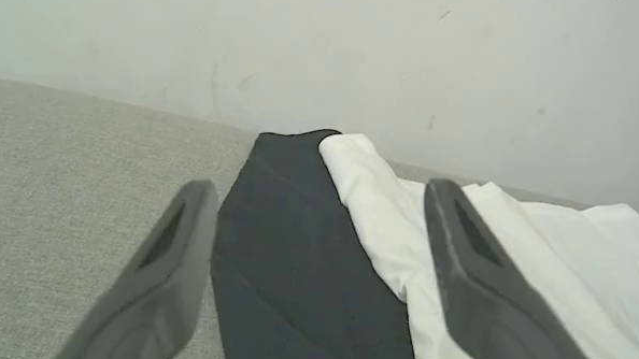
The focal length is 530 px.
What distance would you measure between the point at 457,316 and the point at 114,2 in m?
0.574

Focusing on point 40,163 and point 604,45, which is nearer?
point 40,163

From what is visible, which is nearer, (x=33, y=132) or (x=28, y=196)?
(x=28, y=196)

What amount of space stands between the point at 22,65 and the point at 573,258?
602 millimetres

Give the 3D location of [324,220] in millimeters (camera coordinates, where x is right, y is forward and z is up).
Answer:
(3, 346, -26)

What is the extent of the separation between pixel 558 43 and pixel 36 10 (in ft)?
1.892

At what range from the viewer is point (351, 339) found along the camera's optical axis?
268 millimetres

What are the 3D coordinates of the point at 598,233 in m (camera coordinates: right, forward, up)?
(0.232, 0.441, -0.046)

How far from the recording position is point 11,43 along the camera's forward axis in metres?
0.592

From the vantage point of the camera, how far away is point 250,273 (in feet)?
0.968

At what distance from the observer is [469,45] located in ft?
1.878

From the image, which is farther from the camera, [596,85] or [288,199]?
[596,85]

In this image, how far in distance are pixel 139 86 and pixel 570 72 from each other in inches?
19.56

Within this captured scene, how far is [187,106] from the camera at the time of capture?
626 millimetres

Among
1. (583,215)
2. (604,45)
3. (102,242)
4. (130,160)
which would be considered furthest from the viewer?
(604,45)

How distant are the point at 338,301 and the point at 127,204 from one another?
0.481 ft

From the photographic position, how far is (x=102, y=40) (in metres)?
0.585

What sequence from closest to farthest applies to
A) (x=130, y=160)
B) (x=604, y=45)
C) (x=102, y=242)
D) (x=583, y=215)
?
(x=102, y=242) < (x=130, y=160) < (x=583, y=215) < (x=604, y=45)

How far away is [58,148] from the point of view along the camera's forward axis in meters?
0.380

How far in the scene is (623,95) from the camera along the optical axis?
60.0cm

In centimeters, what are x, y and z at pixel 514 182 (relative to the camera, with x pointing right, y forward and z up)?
(24.5, 66.7, -0.4)

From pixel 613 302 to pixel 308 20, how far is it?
389 mm

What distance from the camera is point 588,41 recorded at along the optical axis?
565 millimetres
